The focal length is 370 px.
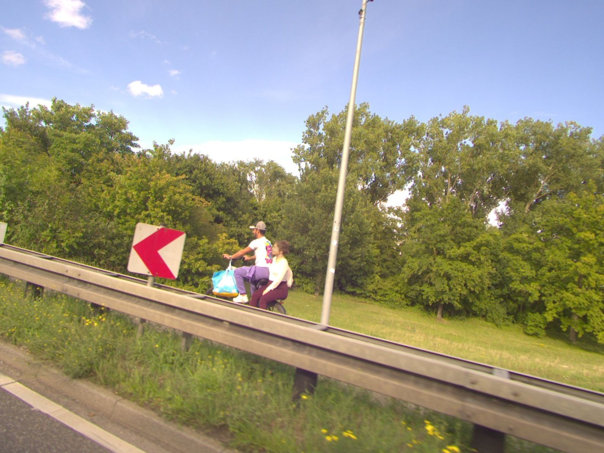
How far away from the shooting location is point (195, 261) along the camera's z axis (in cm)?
1544

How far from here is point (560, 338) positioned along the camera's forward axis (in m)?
37.6

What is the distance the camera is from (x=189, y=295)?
48.6 ft

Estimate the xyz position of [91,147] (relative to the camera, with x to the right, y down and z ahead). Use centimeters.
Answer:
(-1281, -463, 2244)

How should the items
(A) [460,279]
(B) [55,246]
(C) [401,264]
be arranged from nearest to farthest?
(B) [55,246] → (A) [460,279] → (C) [401,264]

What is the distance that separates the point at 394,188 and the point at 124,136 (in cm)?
3291

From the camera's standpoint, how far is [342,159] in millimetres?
6973

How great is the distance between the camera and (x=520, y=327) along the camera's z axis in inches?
1559

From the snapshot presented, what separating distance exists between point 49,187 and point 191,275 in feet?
19.6

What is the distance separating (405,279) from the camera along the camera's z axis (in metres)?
37.0

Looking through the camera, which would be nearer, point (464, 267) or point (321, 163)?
point (464, 267)

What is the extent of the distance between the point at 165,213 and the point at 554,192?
6858cm

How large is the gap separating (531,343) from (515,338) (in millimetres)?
1998

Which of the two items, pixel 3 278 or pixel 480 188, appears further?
pixel 480 188

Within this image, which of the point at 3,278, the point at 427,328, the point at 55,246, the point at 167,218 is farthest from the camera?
the point at 427,328

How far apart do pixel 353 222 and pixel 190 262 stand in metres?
22.5

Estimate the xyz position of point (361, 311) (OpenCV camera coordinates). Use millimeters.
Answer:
(5565, 7634, 34760)

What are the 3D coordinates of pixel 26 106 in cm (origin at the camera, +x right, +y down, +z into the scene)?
(-1607, -675, 2153)

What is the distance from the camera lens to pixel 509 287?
4064 cm

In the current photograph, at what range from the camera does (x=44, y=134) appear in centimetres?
2242

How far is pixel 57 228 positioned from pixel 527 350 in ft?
95.4

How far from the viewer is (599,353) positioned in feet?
109

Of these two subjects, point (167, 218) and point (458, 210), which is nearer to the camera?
point (167, 218)
